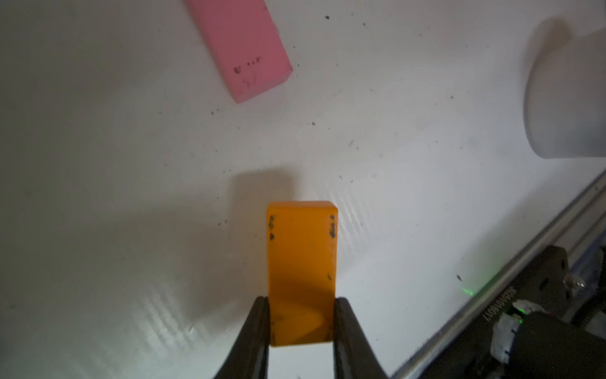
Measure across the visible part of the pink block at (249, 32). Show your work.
Real span ≈ 3.0 cm
Edge pixels: (210, 52), (273, 21)
Span in the image = √((273 − 210)² + (52 − 21)²) = 70 px
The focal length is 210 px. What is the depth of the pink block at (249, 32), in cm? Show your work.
Distance = focal length × real span ÷ span in the image = 210 × 3.0 ÷ 70 = 9.0 cm
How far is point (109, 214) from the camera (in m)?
0.087
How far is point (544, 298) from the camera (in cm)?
19.5
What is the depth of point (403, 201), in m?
0.140
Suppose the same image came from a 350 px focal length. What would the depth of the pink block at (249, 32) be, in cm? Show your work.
Distance = focal length × real span ÷ span in the image = 350 × 3.0 ÷ 70 = 15.0 cm
